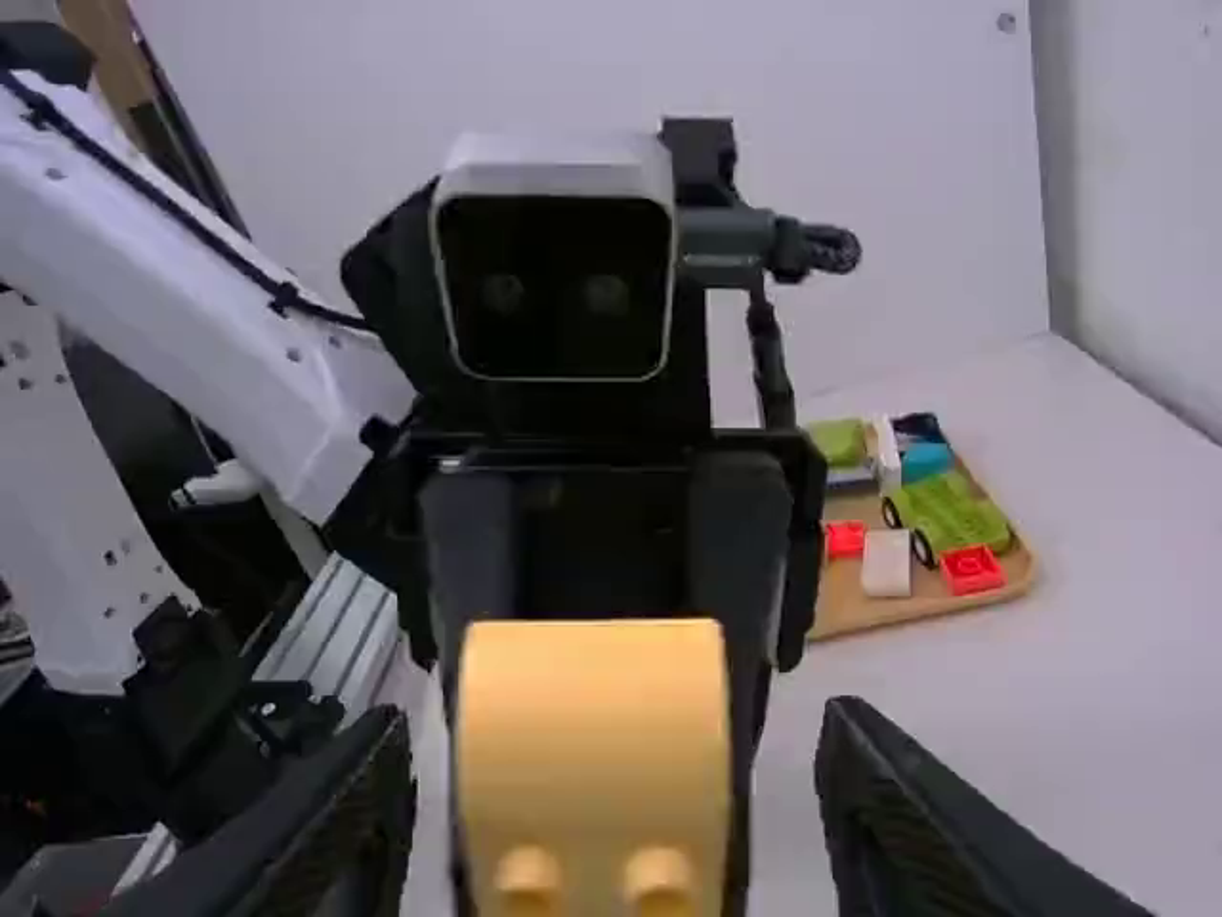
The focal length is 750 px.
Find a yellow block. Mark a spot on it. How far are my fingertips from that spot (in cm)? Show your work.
Where the fingertips would meet: pixel (618, 742), depth ≈ 9.5 cm
Yellow block: pixel (592, 734), depth ≈ 8.6 cm
Forward = object depth - fingertip depth = 8.6 - 9.5 = -0.9 cm
Right of the fingertips ≈ -0.3 cm
Down from the fingertips ≈ -0.4 cm
Distance = sqrt(forward^2 + right^2 + down^2) = sqrt((-0.9)^2 + (-0.3)^2 + (-0.4)^2) = 1.0 cm
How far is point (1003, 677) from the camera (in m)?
0.444
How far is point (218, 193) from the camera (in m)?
0.747
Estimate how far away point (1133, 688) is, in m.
0.411
